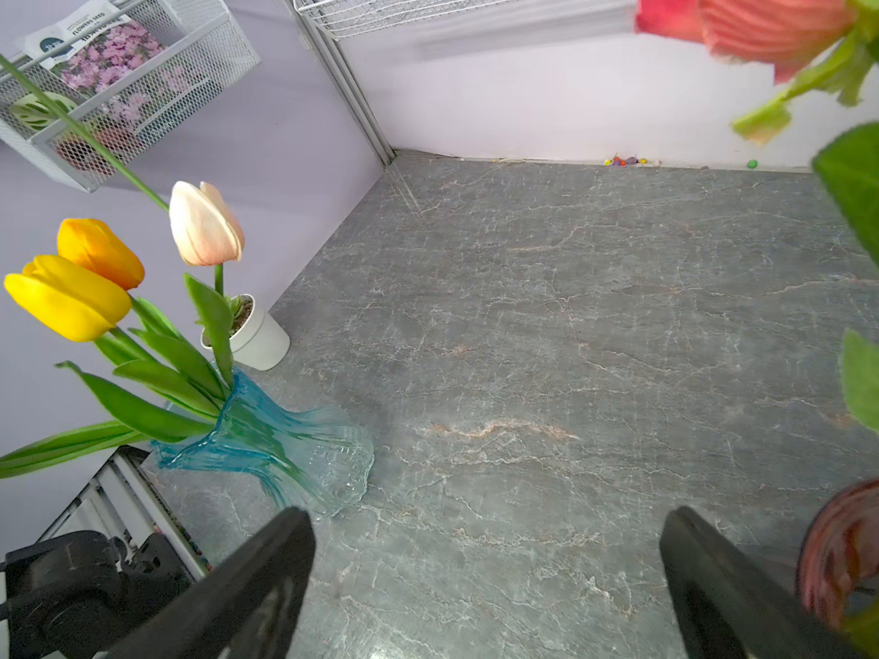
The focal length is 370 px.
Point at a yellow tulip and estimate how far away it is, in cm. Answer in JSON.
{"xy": [90, 243], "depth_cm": 20.9}
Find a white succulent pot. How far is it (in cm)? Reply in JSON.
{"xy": [258, 340], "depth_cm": 55.0}
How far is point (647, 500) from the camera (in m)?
0.330
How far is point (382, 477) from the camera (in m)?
0.425
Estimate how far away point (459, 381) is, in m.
0.462
